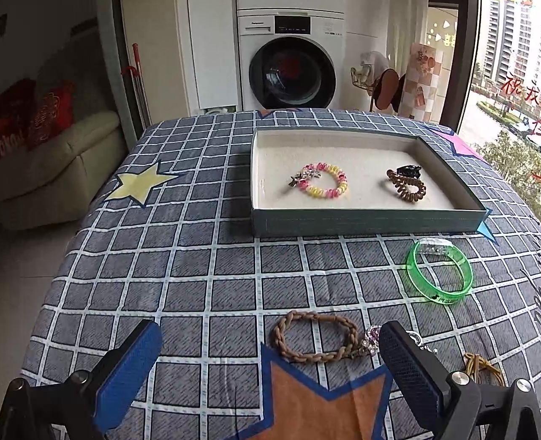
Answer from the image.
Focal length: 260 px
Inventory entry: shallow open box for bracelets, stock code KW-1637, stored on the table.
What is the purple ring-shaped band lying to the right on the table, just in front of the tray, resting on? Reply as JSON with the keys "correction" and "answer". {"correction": "The band is green, not purple.", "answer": "a checked tablecloth"}
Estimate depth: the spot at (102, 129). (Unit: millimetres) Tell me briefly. 997 millimeters or so.
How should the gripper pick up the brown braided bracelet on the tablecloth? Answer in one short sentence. Pinch the braided cord gently and lift it slowly so it doesn't snag on the cloth.
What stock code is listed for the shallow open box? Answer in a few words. Stock code KW-1637
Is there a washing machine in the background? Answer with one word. Yes
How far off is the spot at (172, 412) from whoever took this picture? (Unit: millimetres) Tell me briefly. That's 135 millimeters.
